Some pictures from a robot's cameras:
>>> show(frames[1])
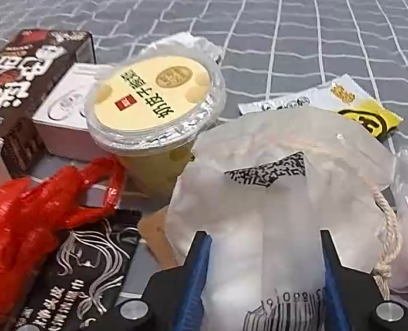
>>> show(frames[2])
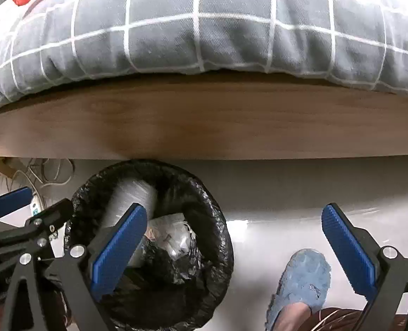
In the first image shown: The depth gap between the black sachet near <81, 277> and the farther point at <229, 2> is 258 mm.
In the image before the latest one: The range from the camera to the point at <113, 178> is 225 mm.
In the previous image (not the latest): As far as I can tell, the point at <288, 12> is 430 mm from the camera.
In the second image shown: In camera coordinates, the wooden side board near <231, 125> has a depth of 237 mm.
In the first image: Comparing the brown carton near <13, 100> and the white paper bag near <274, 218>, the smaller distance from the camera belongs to the white paper bag.
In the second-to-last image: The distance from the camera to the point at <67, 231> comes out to 223 mm.
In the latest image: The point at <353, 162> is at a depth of 544 mm.
